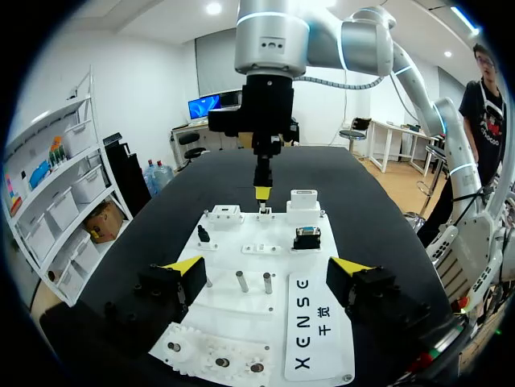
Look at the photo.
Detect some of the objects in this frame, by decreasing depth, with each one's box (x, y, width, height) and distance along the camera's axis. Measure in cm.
1. computer monitor: [188, 94, 33, 26]; 255.4 cm
2. black stool: [178, 132, 28, 39]; 206.1 cm
3. black stool: [339, 118, 32, 36]; 172.2 cm
4. plastic water bottle: [154, 160, 20, 31]; 168.1 cm
5. plastic water bottle: [142, 160, 17, 38]; 164.0 cm
6. metal peg: [236, 271, 13, 22]; 16.9 cm
7. metal peg: [263, 273, 9, 21]; 16.6 cm

